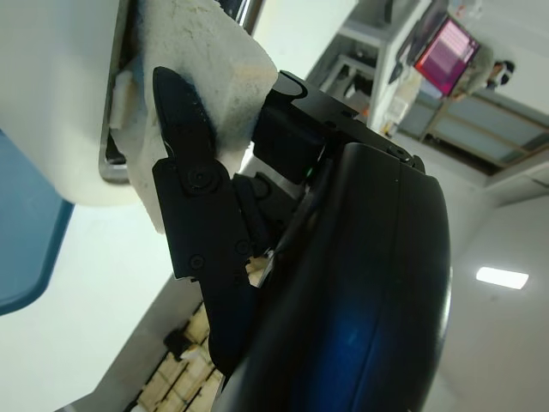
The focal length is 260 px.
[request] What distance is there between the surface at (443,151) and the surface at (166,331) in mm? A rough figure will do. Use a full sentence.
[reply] Between the surface at (443,151) and the surface at (166,331), the distance is 5192 mm.
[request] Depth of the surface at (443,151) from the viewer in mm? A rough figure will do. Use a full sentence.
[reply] In this image, the depth of the surface at (443,151) is roughly 4586 mm.
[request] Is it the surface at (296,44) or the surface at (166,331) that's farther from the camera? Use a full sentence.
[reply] Of the surface at (296,44) and the surface at (166,331), the one farther from the camera is the surface at (166,331).
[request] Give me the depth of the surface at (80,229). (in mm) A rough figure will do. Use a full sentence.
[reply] The distance between the lens and the surface at (80,229) is 345 mm.
